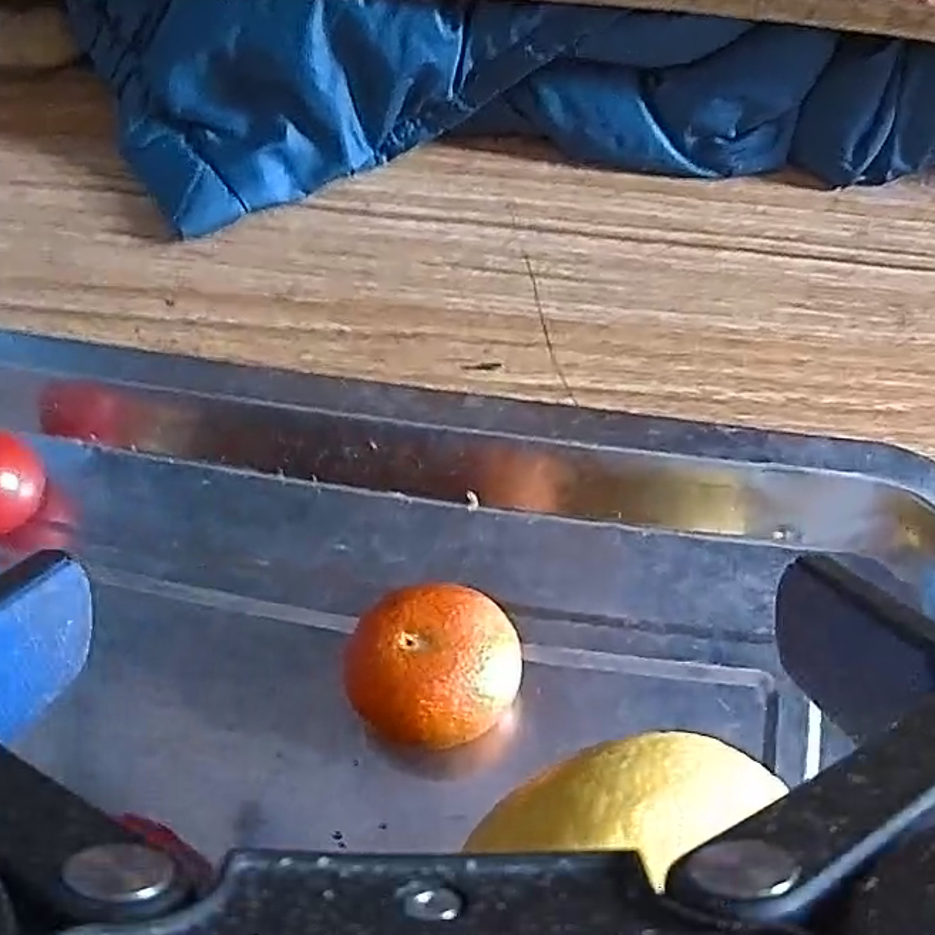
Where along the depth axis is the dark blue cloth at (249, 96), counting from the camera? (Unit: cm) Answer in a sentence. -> The dark blue cloth at (249, 96) has a depth from the camera of 29.4 cm.
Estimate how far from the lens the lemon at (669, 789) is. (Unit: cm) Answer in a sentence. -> The range from the camera to the lemon at (669, 789) is 14.3 cm.
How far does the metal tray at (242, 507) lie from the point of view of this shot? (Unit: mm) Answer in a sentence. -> The metal tray at (242, 507) has a depth from the camera of 238 mm.
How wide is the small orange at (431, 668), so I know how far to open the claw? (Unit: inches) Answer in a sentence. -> Side to side, the width of the small orange at (431, 668) is about 1.3 in.
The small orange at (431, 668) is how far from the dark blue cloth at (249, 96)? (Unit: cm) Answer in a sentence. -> A straight line from the dark blue cloth at (249, 96) to the small orange at (431, 668) would be 17.3 cm long.
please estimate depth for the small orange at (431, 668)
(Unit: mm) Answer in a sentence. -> Relative to the camera, the small orange at (431, 668) sits at a depth of 189 mm.
